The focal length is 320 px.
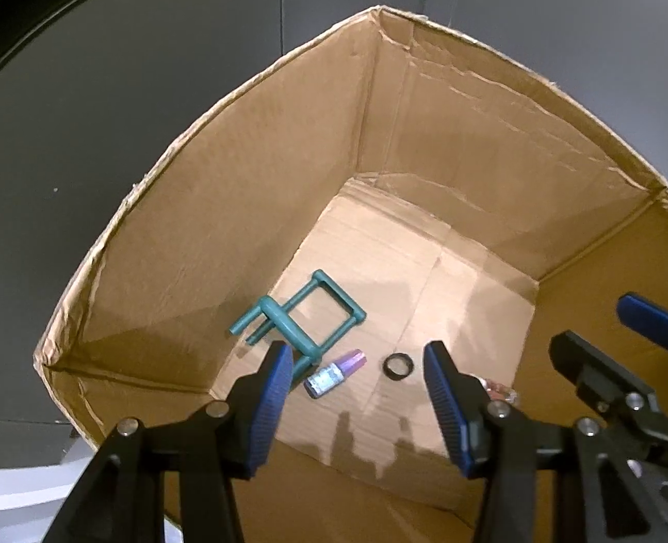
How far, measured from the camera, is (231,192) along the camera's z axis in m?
0.158

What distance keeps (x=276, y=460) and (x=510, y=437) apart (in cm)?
18.7

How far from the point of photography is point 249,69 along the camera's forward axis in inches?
7.01

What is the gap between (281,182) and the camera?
0.671 ft

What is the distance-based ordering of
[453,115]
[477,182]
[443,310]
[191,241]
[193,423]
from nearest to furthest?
[193,423] < [191,241] < [453,115] < [477,182] < [443,310]

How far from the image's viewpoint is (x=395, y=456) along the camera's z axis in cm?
25.1

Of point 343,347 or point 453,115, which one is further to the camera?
point 343,347

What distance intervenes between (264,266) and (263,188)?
8.4 cm

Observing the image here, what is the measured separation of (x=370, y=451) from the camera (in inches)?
9.91

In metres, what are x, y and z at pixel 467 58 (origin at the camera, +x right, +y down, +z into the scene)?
(0.093, -0.153, 0.172)

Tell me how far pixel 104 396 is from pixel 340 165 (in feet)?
0.902

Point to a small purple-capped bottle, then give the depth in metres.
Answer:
[333,376], 0.260 metres

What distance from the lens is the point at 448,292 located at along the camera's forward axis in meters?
0.310

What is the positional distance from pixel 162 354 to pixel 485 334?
0.291 metres

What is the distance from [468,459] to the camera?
0.060m

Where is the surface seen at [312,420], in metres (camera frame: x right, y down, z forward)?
(-0.021, 0.134, 0.261)

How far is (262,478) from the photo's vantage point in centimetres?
15.2

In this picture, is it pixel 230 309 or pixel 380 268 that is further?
pixel 380 268
